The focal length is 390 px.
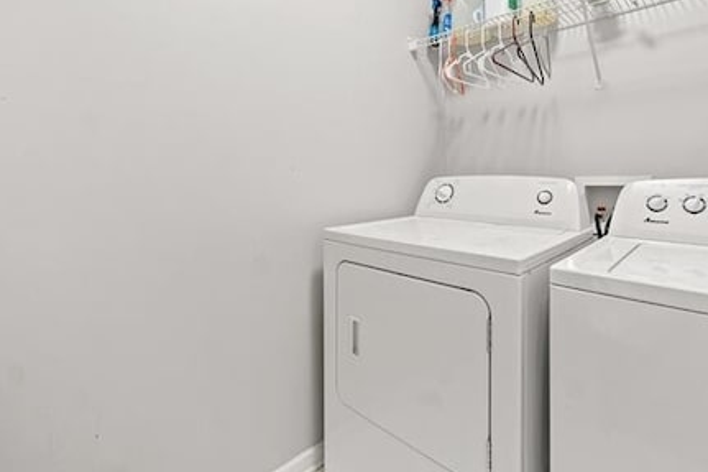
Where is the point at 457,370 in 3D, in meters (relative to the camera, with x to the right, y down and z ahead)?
(0.29, 0.36, 1.09)

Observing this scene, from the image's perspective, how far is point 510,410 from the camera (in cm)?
99

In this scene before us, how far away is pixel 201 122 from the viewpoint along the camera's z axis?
126 centimetres

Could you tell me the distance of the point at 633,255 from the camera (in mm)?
941

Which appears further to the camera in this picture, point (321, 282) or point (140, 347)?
point (321, 282)

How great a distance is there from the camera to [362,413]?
1.42m

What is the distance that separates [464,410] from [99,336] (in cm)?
100

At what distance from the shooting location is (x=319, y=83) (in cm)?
152

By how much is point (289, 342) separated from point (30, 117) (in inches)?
40.6

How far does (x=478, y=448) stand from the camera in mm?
1072

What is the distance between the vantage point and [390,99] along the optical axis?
178 centimetres

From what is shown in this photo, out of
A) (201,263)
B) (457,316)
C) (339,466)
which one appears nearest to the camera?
(457,316)

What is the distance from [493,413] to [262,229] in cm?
94

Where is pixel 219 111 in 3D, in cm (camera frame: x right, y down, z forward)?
(-42, -41, 129)

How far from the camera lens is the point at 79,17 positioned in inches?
40.5

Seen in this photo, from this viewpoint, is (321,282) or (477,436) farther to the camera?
(321,282)

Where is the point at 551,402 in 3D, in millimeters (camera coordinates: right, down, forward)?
(478, 391, 921)

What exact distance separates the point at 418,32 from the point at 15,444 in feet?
6.78

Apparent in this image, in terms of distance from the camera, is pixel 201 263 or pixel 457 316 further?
pixel 201 263

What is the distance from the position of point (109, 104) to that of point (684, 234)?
166 centimetres

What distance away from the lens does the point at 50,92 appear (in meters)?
1.02

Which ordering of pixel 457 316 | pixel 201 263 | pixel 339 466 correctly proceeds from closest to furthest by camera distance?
pixel 457 316 < pixel 201 263 < pixel 339 466

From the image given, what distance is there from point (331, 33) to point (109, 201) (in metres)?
1.00
